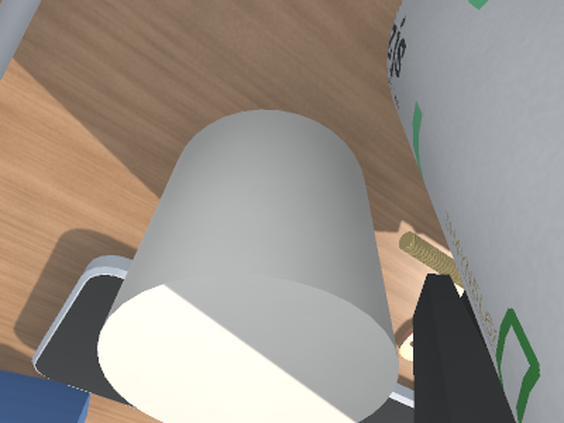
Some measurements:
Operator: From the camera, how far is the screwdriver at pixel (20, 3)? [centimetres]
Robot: 8.1 cm or so.
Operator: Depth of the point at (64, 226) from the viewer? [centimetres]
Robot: Approximately 13.0 cm.
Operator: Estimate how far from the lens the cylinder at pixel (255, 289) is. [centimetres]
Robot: Around 6.3 cm.
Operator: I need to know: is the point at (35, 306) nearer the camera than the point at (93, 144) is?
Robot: No
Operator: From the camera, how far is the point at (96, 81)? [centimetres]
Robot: Around 10.1 cm.
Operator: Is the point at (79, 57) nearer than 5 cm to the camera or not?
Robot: No
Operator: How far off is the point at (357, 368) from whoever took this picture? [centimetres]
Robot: About 7.4 cm.
